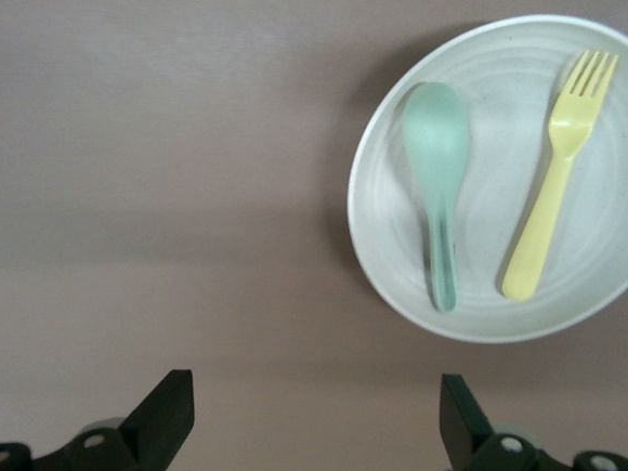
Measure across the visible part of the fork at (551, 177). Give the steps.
Real size ≈ 16.2 cm
Endpoints: (508, 298), (597, 51)
Size in pixels = √((597 - 508)² + (298 - 51)²) = 263 px
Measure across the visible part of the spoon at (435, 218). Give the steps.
Real size ≈ 14.7 cm
Endpoints: (435, 82), (435, 306)
Size in pixels = 306 - 82 = 224 px
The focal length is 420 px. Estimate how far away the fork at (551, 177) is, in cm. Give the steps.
Depth = focal length · real size / size in pixels = 420 · 16.2 / 263 = 25.9 cm
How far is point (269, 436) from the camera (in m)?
0.346
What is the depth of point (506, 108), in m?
0.254
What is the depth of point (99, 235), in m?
0.279
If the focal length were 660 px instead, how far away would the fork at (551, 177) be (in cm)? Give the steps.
Depth = focal length · real size / size in pixels = 660 · 16.2 / 263 = 40.7 cm
